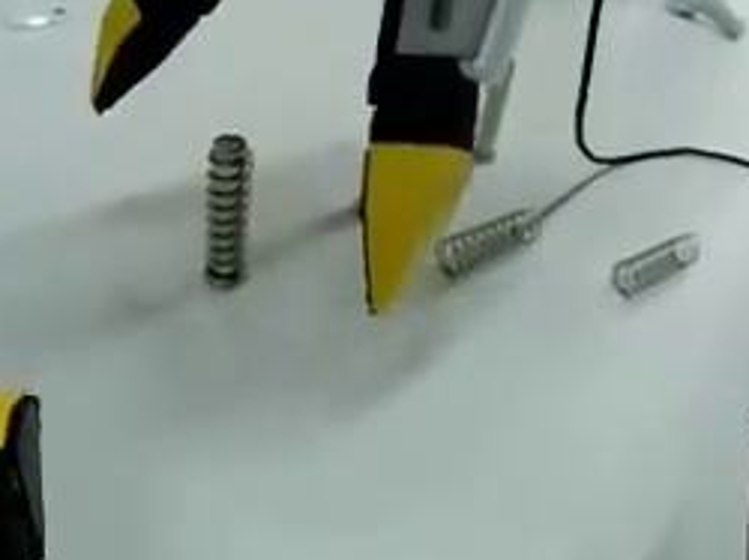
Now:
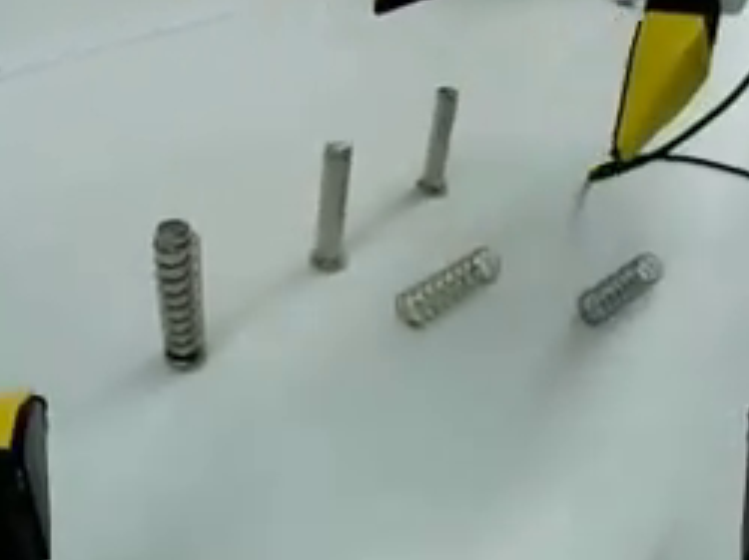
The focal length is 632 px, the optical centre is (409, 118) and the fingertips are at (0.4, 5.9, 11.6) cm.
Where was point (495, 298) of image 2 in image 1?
[531, 260]
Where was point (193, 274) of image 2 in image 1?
[243, 191]
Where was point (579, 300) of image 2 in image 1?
[614, 270]
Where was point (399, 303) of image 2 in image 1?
[438, 250]
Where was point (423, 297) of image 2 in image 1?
[462, 247]
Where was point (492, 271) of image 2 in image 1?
[531, 232]
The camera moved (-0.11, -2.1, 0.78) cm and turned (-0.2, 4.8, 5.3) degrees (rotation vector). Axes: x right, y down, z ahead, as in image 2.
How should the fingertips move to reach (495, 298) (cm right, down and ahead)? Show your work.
Match in image 1: (531, 260)
Lens distortion: too large to triangulate
Estimated depth ≈ 26.4 cm
Right of the camera ≈ 3.7 cm
Down from the camera ≈ 7.8 cm
From the fingertips = (right, down, depth) - fingertips = (3.7, 7.8, 26.4) - (0.4, 5.9, 11.6) = (3.3, 1.9, 14.8) cm
Between the fingers? no
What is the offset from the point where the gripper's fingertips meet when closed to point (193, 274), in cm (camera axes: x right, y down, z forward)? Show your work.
Match in image 1: (243, 191)
Lens distortion: too large to triangulate
Estimated depth ≈ 19.3 cm
Right of the camera ≈ -7.0 cm
Down from the camera ≈ 5.1 cm
From the fingertips = (right, down, depth) - fingertips = (-7.0, 5.1, 19.3) - (0.4, 5.9, 11.6) = (-7.4, -0.8, 7.7) cm
Between the fingers? no
